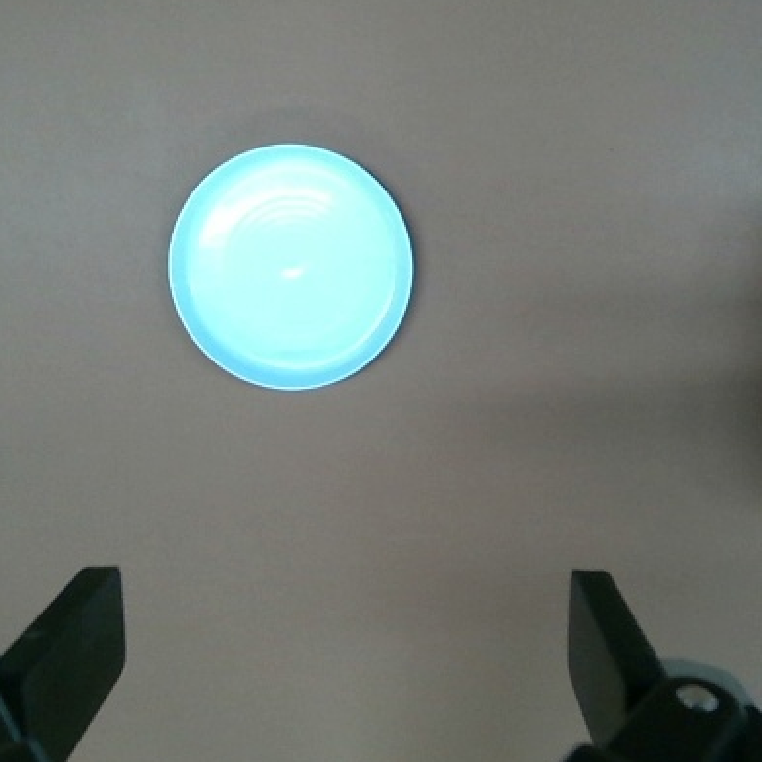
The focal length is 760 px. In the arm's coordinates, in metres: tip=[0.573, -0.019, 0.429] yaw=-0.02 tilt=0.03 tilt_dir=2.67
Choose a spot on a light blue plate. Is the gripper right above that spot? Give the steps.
Light blue plate: pixel (290, 249)
Spot straight below the gripper: (394, 364)
Offset right in the picture ~ -0.078 m
Offset up in the picture ~ 0.091 m
Picture right, in the arm's axes = (cos(yaw), sin(yaw)) = (cos(-0.02), sin(-0.02)) = (1.000, -0.020)
Picture up, in the arm's axes = (-sin(yaw), cos(yaw)) = (0.020, 1.000)
Move = offset right * picture right + offset up * picture up = -0.078 * (1.000, -0.020) + 0.091 * (0.020, 1.000) = (-0.076, 0.093) m
New position = tip + move = (0.573, -0.019) + (-0.076, 0.093) = (0.497, 0.074) m
Length of the move = sqrt((-0.076)**2 + 0.093**2) = 0.120 m
Lined up (within 0.02 m)? 0.120 >= 0.02, so no
